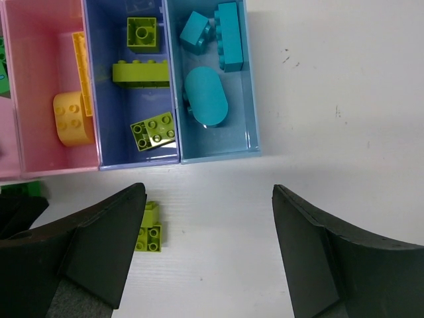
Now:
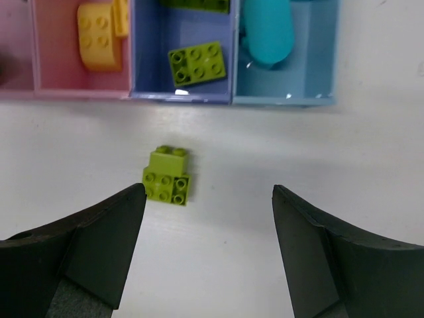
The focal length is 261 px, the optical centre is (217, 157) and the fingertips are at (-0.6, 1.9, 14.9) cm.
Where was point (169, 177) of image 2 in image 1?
[143, 229]
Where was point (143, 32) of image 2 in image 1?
[107, 111]
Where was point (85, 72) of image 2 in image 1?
[64, 150]
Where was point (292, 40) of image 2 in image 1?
[226, 103]
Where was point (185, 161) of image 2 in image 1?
[155, 212]
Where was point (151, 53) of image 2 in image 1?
[115, 130]
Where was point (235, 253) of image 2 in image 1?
[212, 288]
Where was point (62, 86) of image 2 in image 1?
[44, 164]
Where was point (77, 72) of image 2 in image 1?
[56, 151]
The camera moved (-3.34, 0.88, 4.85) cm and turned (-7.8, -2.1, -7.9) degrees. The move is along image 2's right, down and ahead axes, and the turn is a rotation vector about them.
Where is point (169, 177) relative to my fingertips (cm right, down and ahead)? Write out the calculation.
Same point in image 1: (143, 229)
Lens distortion: small, but the shift is too small to rely on once the turn is undone
Depth by eye ≈ 25.1 cm
Right of the camera = (x - centre x) * depth / focal length = (169 - 217) * 25.1 / 261 = -4.6 cm
Down from the camera = (y - centre y) * depth / focal length = (177 - 157) * 25.1 / 261 = 1.9 cm
Offset = (right, down, depth) - fingertips = (-4.6, 1.9, 25.1) - (-0.6, 1.9, 14.9) = (-4.0, 0.0, 10.2) cm
If I closed now, would that point be between the fingertips? no
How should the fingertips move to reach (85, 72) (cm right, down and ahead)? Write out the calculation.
Same point in image 1: (64, 150)
Lens distortion: small
Without the rotation = (64, 150) rotated by (7.8, 2.1, 7.9) degrees = (79, 94)
Disparity in y = 94 - 72 = 22 px
Pixels from centre = 94 - 157 = -63 px
Depth = (focal length * move down - pixels from centre * move ahead) / disparity = (261 * 0.88 - (-63) * 4.85) / 22 = (229.68 - (-305.55)) / 22 = 535.23 / 22 = 24.3 cm
Right of the camera ≈ -12.4 cm
Down from the camera ≈ -8.0 cm
Offset = (right, down, depth) - fingertips = (-12.4, -8.0, 24.3) - (-0.6, 1.9, 14.9) = (-11.8, -9.9, 9.4) cm
If I closed now, would that point be between the fingertips? no
